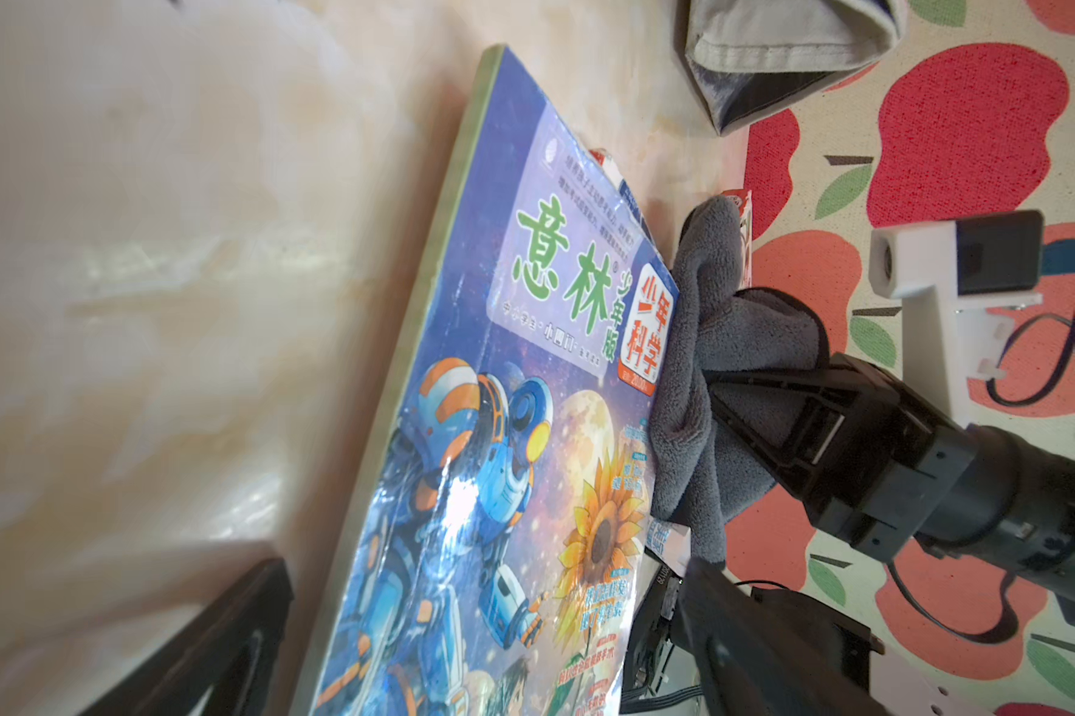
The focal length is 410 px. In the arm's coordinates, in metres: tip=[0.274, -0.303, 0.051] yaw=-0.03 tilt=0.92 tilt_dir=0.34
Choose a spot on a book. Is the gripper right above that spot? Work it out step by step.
Book: pixel (477, 603)
Going straight down, the gripper lands at: (446, 551)
Error right in the image ≈ 0.010 m
Error up in the image ≈ -0.020 m
Image right, in the arm's axes = (cos(yaw), sin(yaw)) = (cos(-0.03), sin(-0.03)) = (1.000, -0.030)
Image up, in the arm's axes = (-sin(yaw), cos(yaw)) = (0.030, 1.000)
Move = error right × image right + error up × image up = 0.010 × (1.000, -0.030) + (-0.020) × (0.030, 1.000) = (0.009, -0.020) m
Goal = tip + move = (0.274, -0.303) + (0.009, -0.020) = (0.283, -0.323) m
Length of the move = √(0.009² + (-0.020)²) = 0.022 m
Lined up (within 0.02 m)? 0.022 ≥ 0.02, so no
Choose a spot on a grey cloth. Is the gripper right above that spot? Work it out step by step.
Grey cloth: pixel (756, 330)
Going straight down, the gripper lands at: (446, 551)
Error right in the image ≈ 0.191 m
Error up in the image ≈ 0.035 m
Image right, in the arm's axes = (cos(yaw), sin(yaw)) = (cos(-0.03), sin(-0.03)) = (1.000, -0.030)
Image up, in the arm's axes = (-sin(yaw), cos(yaw)) = (0.030, 1.000)
Move = error right × image right + error up × image up = 0.191 × (1.000, -0.030) + 0.035 × (0.030, 1.000) = (0.192, 0.029) m
Goal = tip + move = (0.274, -0.303) + (0.192, 0.029) = (0.466, -0.274) m
Length of the move = √(0.192² + 0.029²) = 0.194 m
Lined up (within 0.02 m)? 0.194 ≥ 0.02, so no
